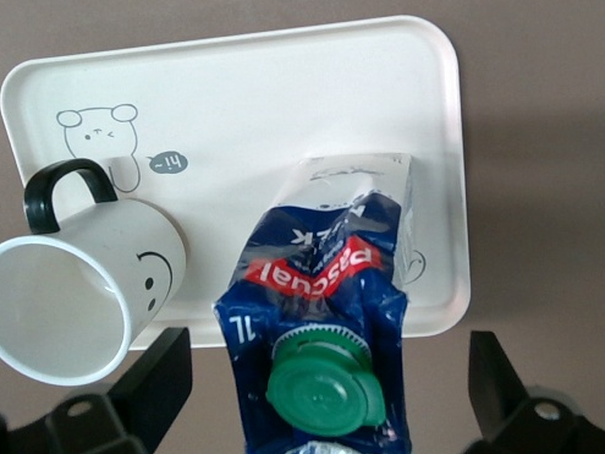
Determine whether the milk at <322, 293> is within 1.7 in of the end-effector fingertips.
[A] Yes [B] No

A

